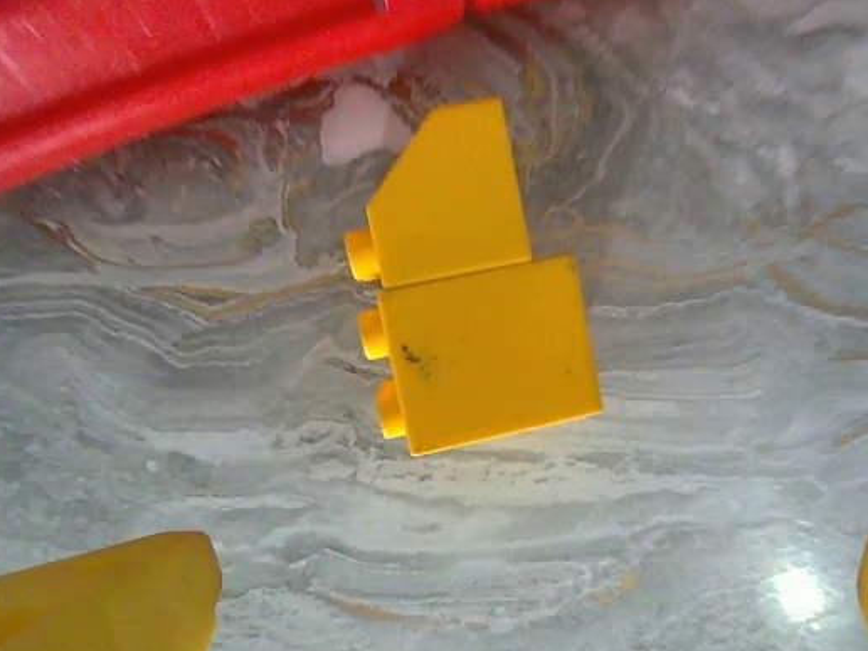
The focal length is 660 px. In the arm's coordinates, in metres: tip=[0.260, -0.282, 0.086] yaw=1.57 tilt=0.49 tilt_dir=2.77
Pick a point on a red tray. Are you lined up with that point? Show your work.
Red tray: pixel (180, 32)
Where the gripper would land: (482, 470)
Offset right in the picture ≈ -0.055 m
Offset up in the picture ≈ 0.083 m
Picture right, in the arm's axes = (cos(yaw), sin(yaw)) = (cos(1.57), sin(1.57)) = (0.001, 1.000)
Picture up, in the arm's axes = (-sin(yaw), cos(yaw)) = (-1.000, 0.001)
Move = offset right · picture right + offset up · picture up = -0.055 · (0.001, 1.000) + 0.083 · (-1.000, 0.001) = (-0.083, -0.055) m
Goal = tip + move = (0.260, -0.282) + (-0.083, -0.055) = (0.177, -0.337) m
Distance to move = √((-0.083)² + (-0.055)²) = 0.100 m
Lined up (within 0.02 m)? 0.100 ≥ 0.02, so no
